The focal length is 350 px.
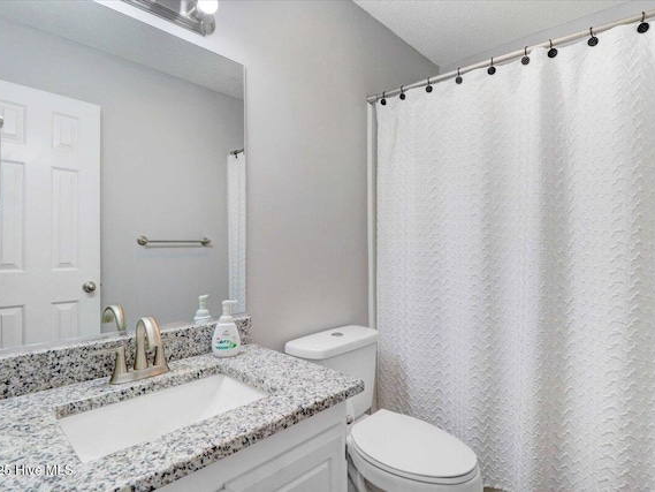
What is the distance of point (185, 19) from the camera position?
118cm

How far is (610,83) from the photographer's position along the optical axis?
1.21 meters

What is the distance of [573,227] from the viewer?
1.29 metres

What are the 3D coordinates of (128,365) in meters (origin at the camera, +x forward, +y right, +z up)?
(1.02, -0.56, -0.34)

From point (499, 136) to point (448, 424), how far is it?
4.20ft

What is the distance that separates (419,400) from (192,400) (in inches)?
43.3

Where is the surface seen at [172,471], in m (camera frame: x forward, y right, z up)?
(0.58, -0.25, -0.37)

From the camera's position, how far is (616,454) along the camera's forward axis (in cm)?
120

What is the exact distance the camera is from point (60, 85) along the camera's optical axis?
37.7 inches

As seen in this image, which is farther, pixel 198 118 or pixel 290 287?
pixel 290 287

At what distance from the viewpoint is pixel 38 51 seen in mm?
927

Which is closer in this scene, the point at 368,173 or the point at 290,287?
the point at 290,287

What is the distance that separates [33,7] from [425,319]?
5.59 feet

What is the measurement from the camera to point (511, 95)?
143cm

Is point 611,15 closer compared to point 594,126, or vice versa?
point 594,126

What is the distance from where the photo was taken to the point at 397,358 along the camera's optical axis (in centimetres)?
176

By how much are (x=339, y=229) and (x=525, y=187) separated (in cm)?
81

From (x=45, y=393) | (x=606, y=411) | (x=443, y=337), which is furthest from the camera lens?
(x=443, y=337)

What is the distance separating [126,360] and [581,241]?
1.55 meters

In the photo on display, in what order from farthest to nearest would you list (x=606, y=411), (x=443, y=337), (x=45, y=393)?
1. (x=443, y=337)
2. (x=606, y=411)
3. (x=45, y=393)

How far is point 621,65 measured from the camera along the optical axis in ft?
3.91

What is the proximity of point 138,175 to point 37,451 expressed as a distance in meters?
0.75

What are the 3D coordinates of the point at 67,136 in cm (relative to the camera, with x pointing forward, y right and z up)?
(96, -69, 29)
